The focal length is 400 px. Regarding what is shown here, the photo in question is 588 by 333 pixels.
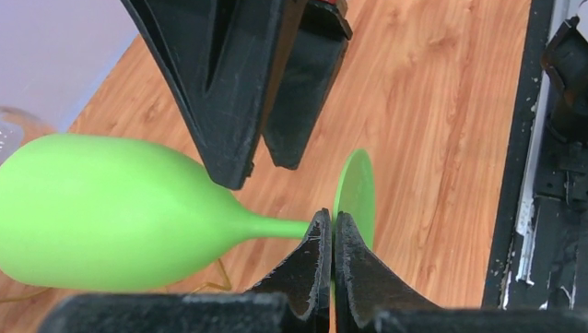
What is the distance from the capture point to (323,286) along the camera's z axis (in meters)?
0.08

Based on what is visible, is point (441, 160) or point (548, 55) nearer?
point (548, 55)

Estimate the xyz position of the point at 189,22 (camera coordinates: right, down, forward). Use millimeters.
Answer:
(-36, -50, 143)

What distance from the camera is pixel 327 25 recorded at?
0.642ft

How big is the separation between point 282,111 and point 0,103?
62.2 cm

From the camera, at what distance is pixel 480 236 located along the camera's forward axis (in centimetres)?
42.3

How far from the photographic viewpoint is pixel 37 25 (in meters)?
0.68

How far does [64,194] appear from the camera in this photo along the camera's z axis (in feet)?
0.60

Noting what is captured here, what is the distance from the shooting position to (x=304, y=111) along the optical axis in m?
0.22

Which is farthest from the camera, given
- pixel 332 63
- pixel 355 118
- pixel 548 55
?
pixel 355 118

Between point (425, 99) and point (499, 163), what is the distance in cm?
13.9

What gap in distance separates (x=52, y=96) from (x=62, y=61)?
0.06 meters

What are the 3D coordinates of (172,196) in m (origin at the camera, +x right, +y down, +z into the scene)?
(-0.052, 0.013, 0.181)

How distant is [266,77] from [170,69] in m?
0.04

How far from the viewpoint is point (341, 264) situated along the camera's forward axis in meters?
0.09

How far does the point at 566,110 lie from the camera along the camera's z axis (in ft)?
1.32

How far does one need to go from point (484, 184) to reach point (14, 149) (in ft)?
1.55

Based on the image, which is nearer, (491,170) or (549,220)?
(549,220)

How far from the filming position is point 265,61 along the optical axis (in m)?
0.14

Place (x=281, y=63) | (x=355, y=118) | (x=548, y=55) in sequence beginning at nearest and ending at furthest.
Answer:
1. (x=281, y=63)
2. (x=548, y=55)
3. (x=355, y=118)

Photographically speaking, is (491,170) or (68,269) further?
(491,170)

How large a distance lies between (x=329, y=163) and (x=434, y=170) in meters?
0.14

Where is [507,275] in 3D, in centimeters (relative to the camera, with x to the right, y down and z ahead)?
(22.6, 11.5, 39.6)
